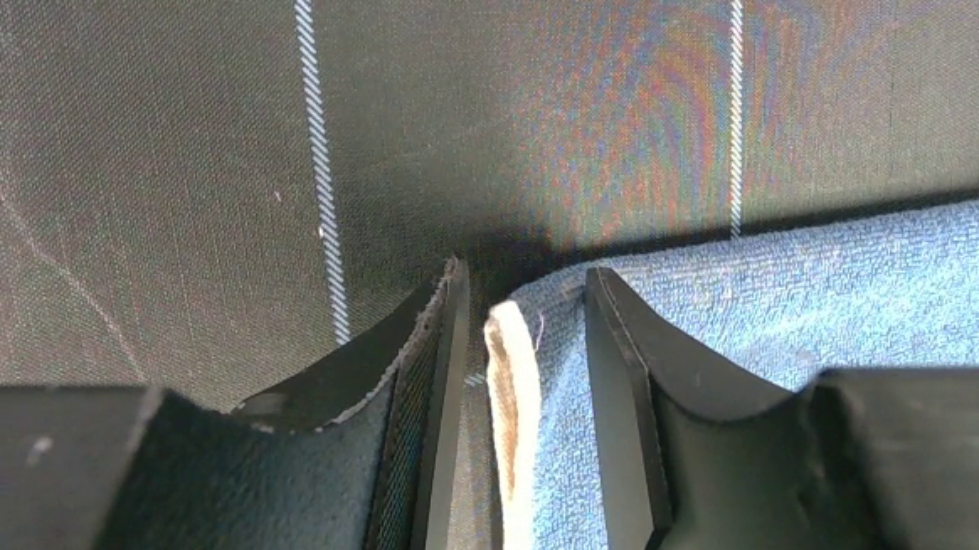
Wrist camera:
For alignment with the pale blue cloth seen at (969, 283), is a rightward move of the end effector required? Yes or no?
Yes.
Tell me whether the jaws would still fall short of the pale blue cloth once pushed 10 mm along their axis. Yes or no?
Yes.
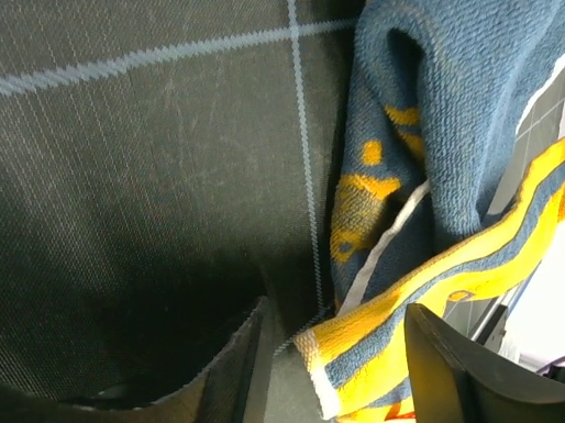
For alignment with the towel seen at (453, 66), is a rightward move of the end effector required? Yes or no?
Yes.
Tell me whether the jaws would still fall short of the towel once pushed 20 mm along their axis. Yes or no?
Yes.
